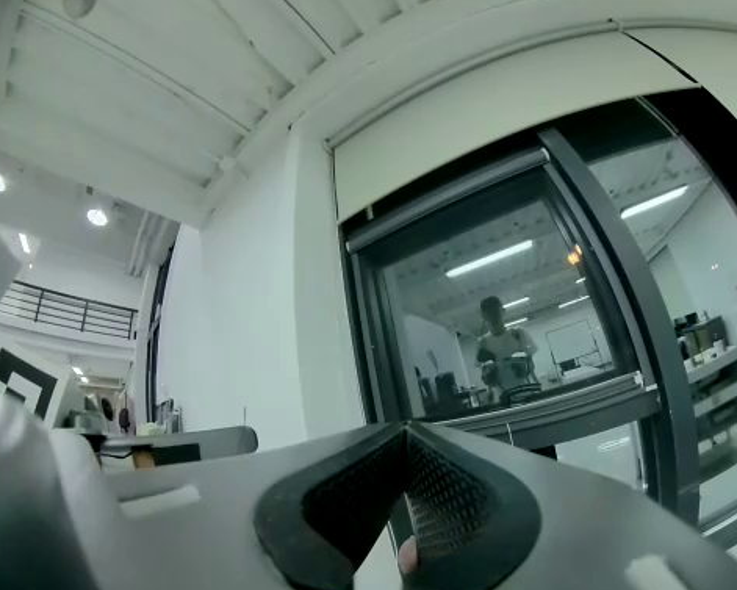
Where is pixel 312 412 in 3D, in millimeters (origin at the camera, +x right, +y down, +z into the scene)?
(-152, 296, 567)

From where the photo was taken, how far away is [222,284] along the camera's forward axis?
1075 millimetres

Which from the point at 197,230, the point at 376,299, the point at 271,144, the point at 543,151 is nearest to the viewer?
the point at 543,151

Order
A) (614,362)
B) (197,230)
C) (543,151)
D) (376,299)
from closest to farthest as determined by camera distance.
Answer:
(614,362) < (543,151) < (376,299) < (197,230)

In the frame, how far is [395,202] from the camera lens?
2.713 ft

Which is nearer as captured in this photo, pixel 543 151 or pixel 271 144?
pixel 543 151

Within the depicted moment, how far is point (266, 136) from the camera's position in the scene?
115.1cm

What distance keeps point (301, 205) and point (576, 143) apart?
96.1cm

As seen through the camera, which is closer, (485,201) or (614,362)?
(614,362)

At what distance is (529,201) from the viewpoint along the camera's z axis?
0.623m

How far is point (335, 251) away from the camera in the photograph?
897 millimetres

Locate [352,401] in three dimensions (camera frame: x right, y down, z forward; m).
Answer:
(-0.054, 0.321, 0.680)

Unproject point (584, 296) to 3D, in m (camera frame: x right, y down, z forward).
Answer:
(0.571, -0.006, 0.472)

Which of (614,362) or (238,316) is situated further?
(238,316)

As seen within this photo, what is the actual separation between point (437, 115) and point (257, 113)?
107.6 cm

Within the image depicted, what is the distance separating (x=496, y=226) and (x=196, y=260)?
1.774 meters

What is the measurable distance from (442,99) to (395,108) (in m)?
0.241

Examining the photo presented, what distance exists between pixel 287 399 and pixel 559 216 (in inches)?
36.32

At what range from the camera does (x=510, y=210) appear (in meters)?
0.662

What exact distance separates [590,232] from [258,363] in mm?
1028

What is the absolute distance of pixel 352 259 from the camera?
3.013 feet

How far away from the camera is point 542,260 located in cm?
56.9

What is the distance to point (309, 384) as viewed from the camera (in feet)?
1.959
